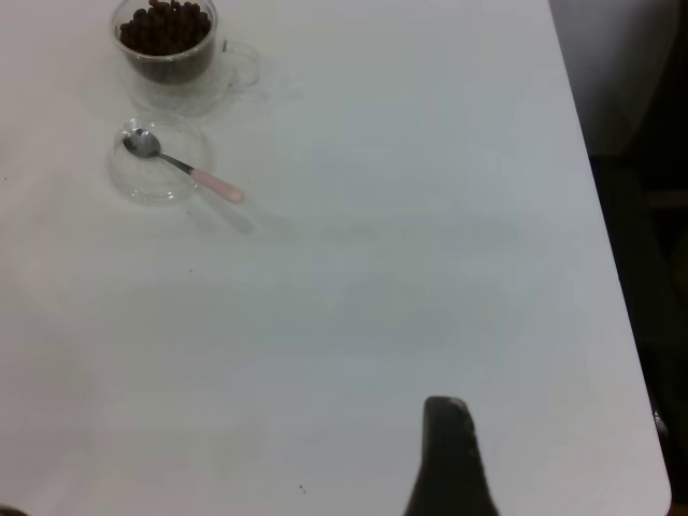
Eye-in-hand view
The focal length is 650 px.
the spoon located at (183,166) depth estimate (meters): 0.55
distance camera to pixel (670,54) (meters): 0.88
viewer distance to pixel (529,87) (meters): 0.61
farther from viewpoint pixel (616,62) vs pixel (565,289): pixel (616,62)
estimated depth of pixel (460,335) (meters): 0.49
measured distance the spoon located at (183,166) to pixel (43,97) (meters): 0.15
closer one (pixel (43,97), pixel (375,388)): pixel (375,388)
